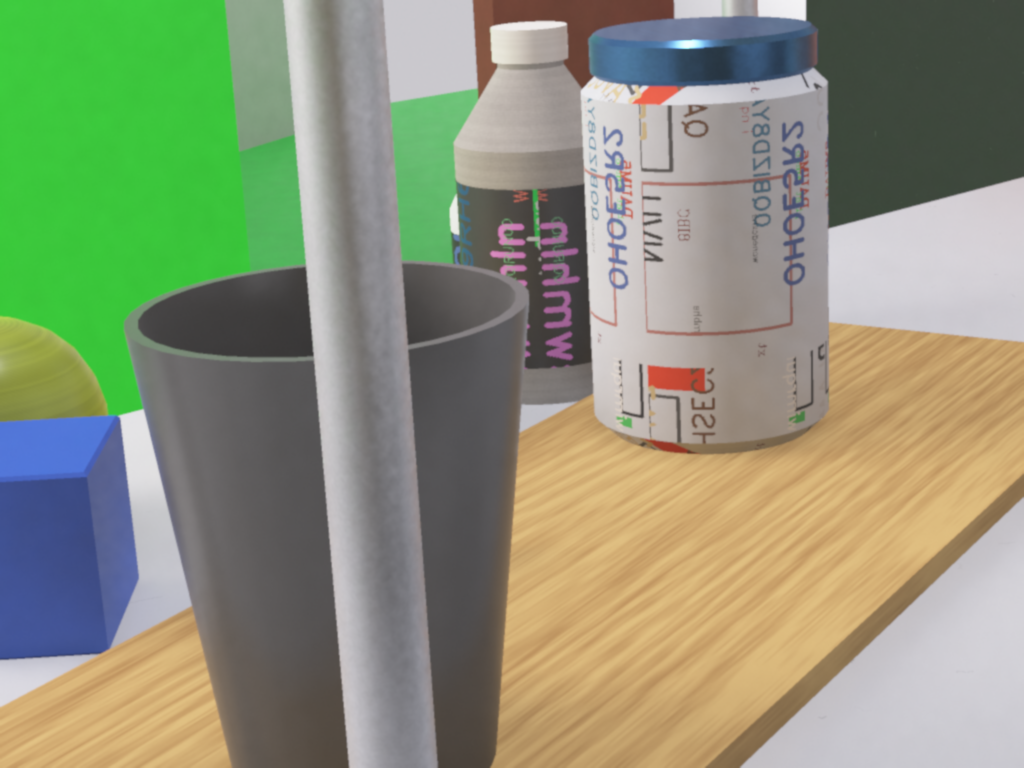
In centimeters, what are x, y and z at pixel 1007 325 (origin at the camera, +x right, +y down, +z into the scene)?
(21.7, -2.6, 82.6)

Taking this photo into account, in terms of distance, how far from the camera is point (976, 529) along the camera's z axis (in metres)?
0.585

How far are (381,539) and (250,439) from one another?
8.4 cm

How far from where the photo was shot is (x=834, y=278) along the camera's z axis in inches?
36.42

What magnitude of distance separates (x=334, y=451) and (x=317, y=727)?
124mm

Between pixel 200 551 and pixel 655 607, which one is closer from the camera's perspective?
pixel 200 551

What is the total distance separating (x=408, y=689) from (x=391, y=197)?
0.277ft

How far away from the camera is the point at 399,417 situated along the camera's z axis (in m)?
0.308

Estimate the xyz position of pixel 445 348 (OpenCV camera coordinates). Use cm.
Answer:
(-1.4, -0.7, 38.8)

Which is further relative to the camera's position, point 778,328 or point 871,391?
point 871,391

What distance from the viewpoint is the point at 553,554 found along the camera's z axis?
572 millimetres

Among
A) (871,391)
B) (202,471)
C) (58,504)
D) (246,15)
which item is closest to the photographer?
(202,471)

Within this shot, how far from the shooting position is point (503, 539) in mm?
425

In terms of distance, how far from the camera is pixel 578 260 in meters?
0.736

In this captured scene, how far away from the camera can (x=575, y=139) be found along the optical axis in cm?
72.5

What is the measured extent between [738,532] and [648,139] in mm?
136

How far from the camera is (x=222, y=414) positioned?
0.388 m
